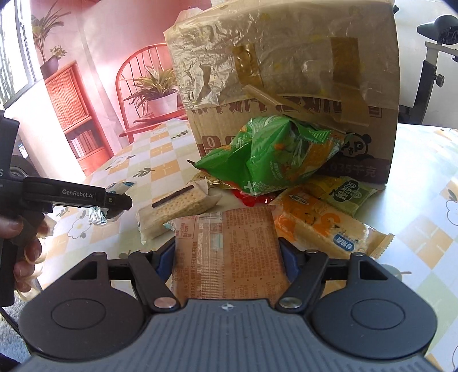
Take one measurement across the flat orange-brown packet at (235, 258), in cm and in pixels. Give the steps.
Physical span ≈ 6.0 cm
Edge pixels: (173, 265), (280, 253)
Apparent span = √((280 - 173)² + (265 - 253)²) = 108 px
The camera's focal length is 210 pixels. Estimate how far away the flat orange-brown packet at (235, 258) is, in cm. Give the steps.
Depth = focal length · physical span / apparent span = 210 · 6.0 / 108 = 11.7 cm
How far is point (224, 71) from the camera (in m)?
0.232
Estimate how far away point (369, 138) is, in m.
0.191
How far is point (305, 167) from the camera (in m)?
0.169
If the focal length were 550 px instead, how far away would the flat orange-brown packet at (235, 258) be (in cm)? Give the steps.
Depth = focal length · physical span / apparent span = 550 · 6.0 / 108 = 30.6 cm
